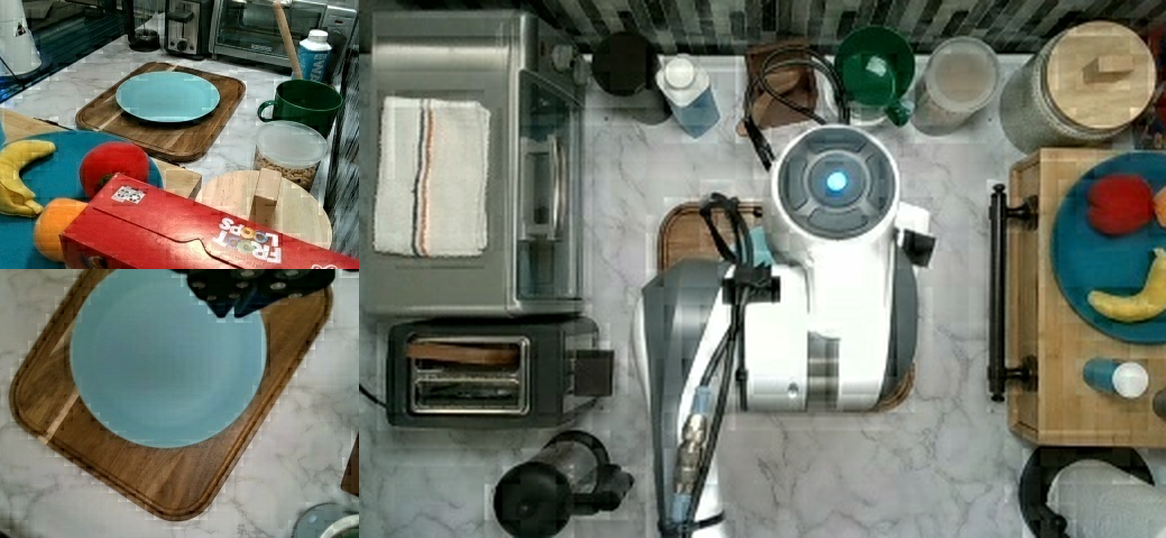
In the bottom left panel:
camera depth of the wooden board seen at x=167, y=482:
46.5 cm
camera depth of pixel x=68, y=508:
46.8 cm
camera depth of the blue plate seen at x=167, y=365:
46.1 cm
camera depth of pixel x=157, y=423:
45.4 cm
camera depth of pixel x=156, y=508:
46.5 cm
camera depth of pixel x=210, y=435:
44.2 cm
